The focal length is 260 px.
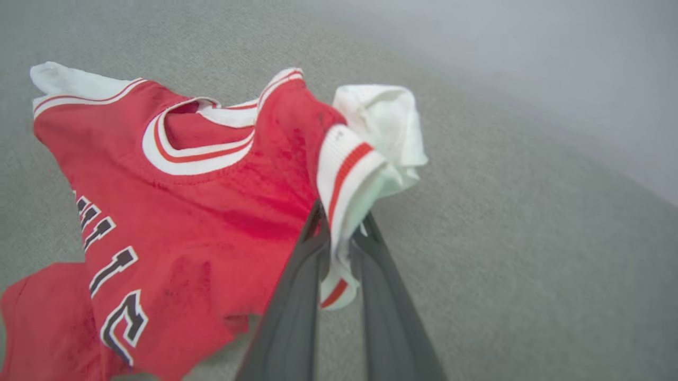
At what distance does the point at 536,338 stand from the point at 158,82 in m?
0.394

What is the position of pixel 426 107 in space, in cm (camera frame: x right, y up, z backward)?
(9.2, 8.4, -27.0)

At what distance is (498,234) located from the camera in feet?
0.698

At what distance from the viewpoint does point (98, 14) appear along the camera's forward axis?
1.049 feet

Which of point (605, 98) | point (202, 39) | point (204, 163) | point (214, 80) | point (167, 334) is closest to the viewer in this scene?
point (167, 334)

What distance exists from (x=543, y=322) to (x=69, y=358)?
0.313 m

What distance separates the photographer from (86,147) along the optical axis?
0.204 meters

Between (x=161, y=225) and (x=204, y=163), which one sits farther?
(x=204, y=163)

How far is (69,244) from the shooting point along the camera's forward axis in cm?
20.1

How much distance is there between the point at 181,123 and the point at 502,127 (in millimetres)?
311

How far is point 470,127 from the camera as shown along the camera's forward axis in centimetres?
26.3

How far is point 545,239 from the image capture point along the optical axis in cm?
21.3

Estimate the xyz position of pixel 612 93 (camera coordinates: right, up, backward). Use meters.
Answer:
(0.375, 0.129, -0.334)

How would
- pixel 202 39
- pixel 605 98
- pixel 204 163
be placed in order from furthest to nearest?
pixel 605 98
pixel 202 39
pixel 204 163

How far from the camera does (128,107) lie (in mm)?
225

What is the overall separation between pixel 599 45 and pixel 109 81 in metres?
0.564

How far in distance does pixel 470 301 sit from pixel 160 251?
21.9 centimetres

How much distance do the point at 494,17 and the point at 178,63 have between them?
41.5 cm

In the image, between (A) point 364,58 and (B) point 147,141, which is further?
(A) point 364,58

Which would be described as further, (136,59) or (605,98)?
(605,98)

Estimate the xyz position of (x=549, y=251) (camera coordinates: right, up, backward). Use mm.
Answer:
(176, -53, -209)

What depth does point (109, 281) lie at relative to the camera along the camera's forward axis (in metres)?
0.155

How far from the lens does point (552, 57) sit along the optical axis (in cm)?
34.7
